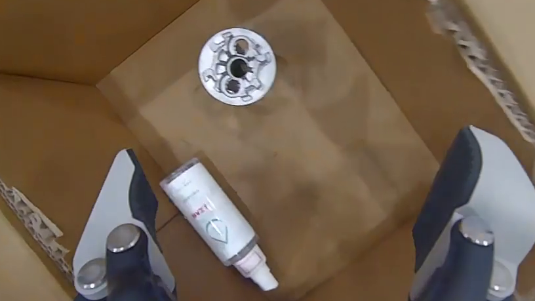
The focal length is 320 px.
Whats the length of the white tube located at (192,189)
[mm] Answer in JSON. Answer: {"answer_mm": 138}
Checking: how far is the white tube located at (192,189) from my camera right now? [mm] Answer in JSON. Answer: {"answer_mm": 273}
